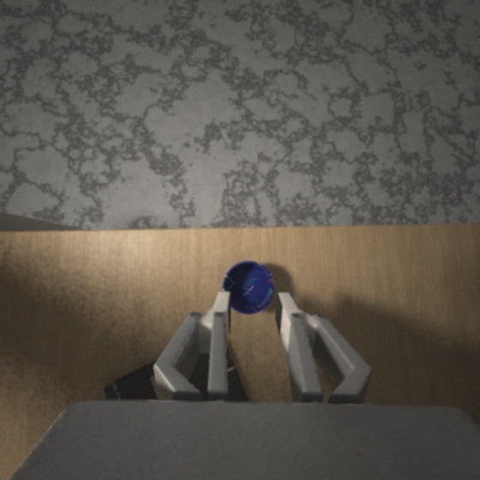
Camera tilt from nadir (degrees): 7 degrees
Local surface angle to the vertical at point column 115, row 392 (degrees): 90 degrees
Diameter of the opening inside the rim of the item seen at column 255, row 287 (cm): 5.4 centimetres
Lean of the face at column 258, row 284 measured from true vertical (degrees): 90 degrees
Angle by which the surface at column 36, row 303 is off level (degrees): 0 degrees
